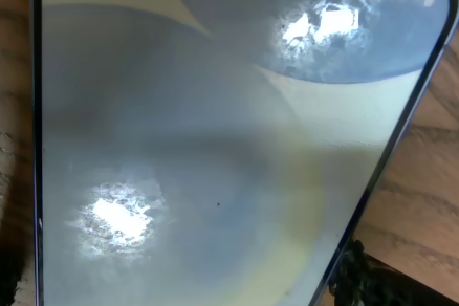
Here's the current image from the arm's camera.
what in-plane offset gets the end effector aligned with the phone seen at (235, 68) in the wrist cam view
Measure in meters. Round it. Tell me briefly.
0.01m right and 0.06m up to line up with the phone.

